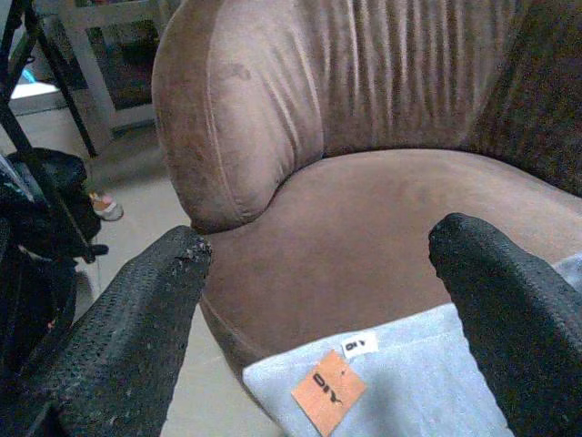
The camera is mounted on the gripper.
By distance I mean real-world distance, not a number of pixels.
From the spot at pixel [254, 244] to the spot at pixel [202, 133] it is 19.2 centimetres.
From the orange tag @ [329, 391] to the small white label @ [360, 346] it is 4.0 centimetres.
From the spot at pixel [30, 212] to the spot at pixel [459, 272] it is 116.8 centimetres.
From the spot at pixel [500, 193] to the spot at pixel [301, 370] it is 55.8 centimetres.
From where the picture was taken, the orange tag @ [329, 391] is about 27.1 centimetres away.
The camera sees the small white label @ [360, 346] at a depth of 28.3 centimetres.
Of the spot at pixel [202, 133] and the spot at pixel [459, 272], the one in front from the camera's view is the spot at pixel [459, 272].
